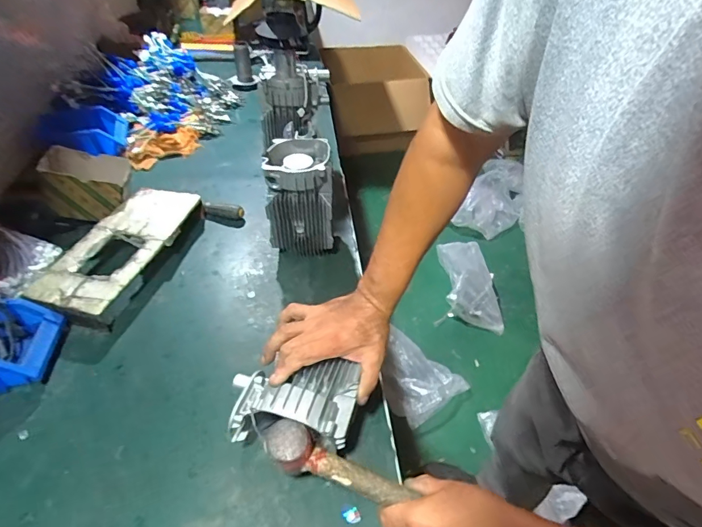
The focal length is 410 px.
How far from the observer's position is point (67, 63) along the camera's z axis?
126.3cm

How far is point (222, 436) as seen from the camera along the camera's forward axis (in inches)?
23.00

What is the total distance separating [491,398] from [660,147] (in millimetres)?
1390

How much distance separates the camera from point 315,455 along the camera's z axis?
493 mm

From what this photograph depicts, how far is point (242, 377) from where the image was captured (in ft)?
1.84

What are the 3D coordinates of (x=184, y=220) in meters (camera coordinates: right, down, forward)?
(-0.346, -0.089, 0.873)

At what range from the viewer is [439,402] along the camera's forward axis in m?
1.34

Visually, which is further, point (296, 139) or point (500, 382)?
point (500, 382)

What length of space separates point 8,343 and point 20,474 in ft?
0.73

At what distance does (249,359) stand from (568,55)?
58.5 cm

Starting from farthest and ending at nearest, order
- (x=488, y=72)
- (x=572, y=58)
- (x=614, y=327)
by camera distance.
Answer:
(x=488, y=72) → (x=614, y=327) → (x=572, y=58)

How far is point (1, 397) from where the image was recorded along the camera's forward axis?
61.3 centimetres

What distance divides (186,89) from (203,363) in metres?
0.99

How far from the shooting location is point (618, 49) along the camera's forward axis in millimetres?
199

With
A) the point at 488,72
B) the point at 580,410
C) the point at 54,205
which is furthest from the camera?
the point at 54,205

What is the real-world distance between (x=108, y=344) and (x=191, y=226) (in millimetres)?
312

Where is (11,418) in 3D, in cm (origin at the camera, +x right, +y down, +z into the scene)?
(-47.9, 21.9, 59.4)

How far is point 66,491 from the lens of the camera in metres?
0.52

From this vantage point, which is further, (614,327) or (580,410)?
(580,410)

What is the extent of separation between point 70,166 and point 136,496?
72.7 cm

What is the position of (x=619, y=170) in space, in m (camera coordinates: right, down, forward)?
(0.139, -0.048, 0.211)

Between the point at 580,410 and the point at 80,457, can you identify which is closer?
the point at 580,410

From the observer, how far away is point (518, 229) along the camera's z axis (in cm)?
208.0
